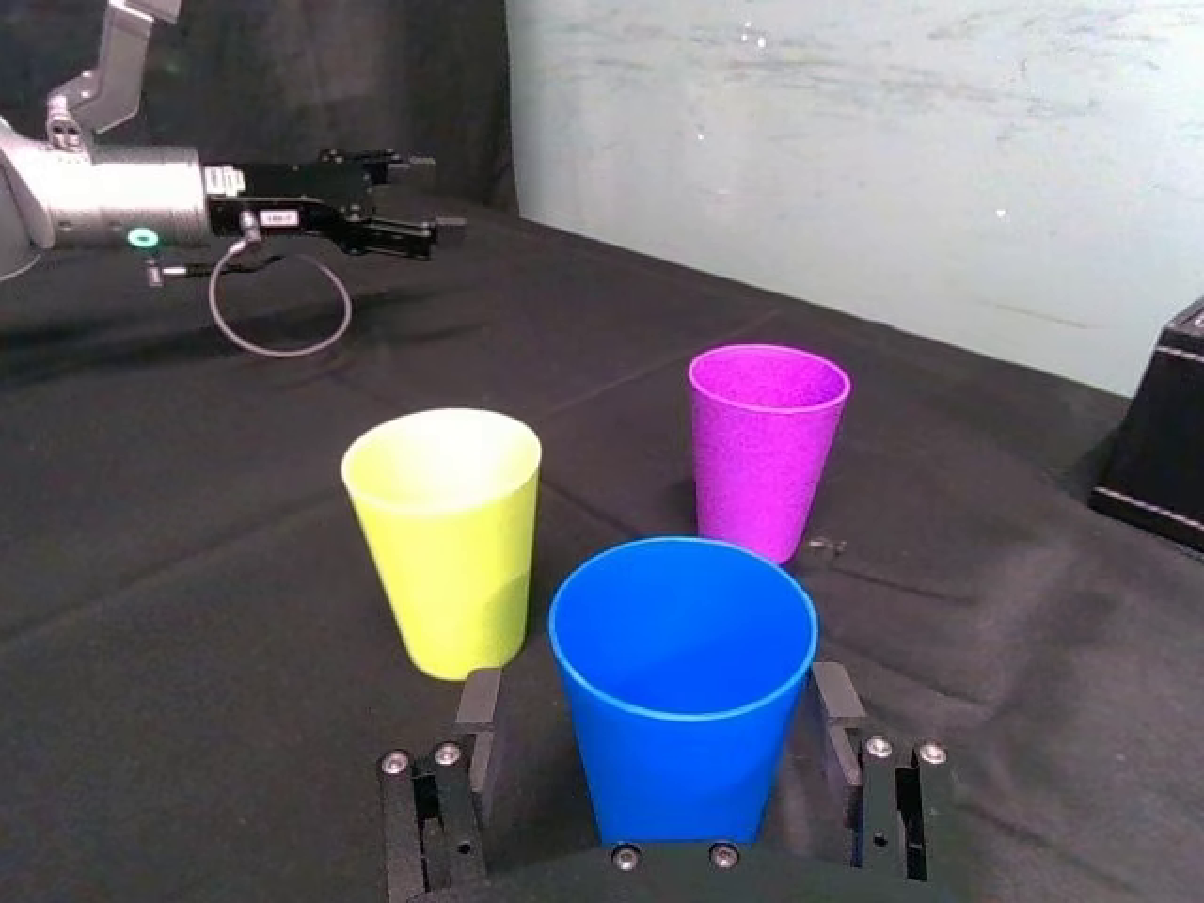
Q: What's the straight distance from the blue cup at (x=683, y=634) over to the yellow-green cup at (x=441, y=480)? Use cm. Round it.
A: I get 11 cm.
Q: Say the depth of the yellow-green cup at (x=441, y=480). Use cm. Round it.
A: It's roughly 27 cm from the lens.
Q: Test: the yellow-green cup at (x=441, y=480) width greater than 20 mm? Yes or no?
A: Yes
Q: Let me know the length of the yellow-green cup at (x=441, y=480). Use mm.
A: Probably 93 mm.
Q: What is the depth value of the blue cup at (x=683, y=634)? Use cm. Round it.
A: 21 cm, roughly.
